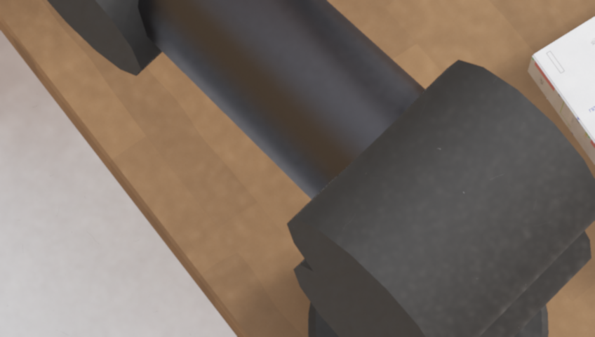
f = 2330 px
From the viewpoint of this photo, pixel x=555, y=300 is 1.34 m away.
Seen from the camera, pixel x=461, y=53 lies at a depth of 1.39 m.
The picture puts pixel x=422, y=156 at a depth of 1.07 m.
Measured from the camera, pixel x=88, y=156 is 2.05 m away.
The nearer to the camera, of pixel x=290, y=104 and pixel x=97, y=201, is pixel x=290, y=104.
